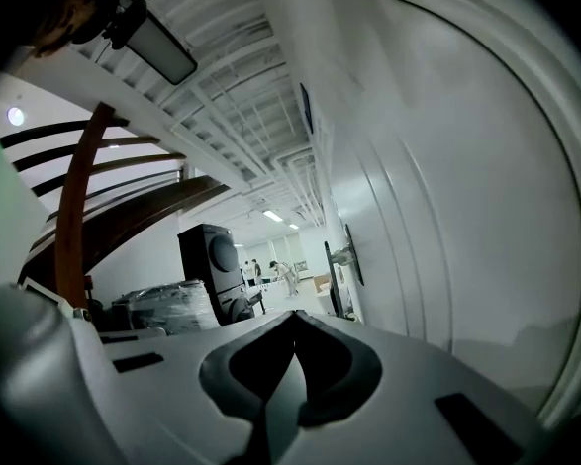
deeper of pixel (209, 228) and the lock plate at (357, 269): pixel (209, 228)
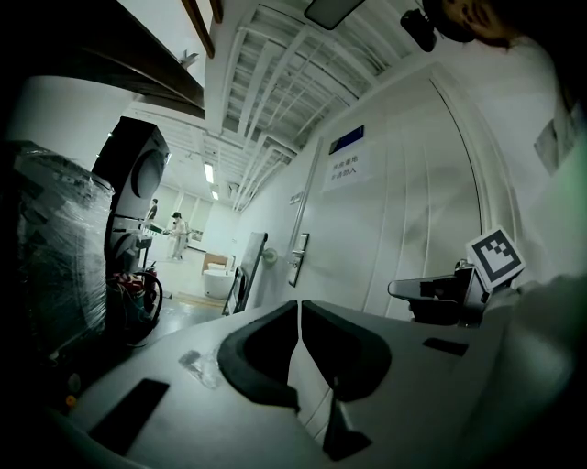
deeper of the lock plate at (296, 260) and pixel (333, 248): lock plate at (296, 260)
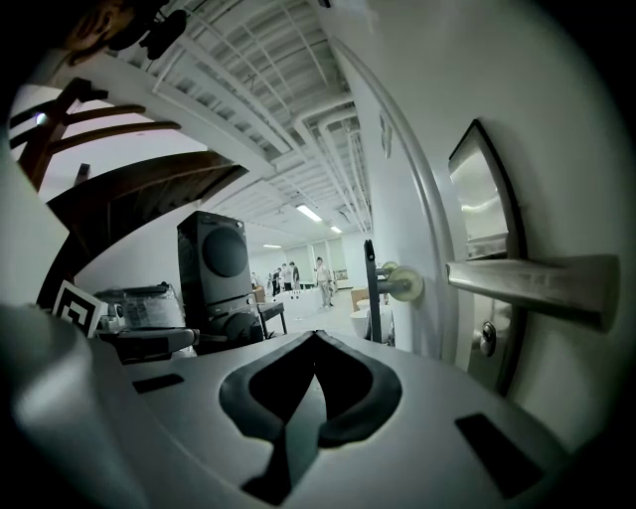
deeper of pixel (301, 264) and pixel (237, 146): pixel (301, 264)
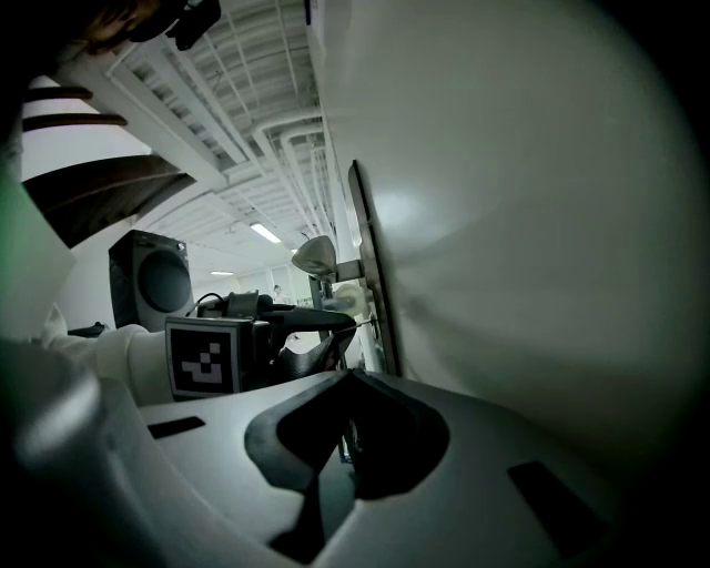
deeper of pixel (438, 272) and pixel (385, 275): pixel (385, 275)
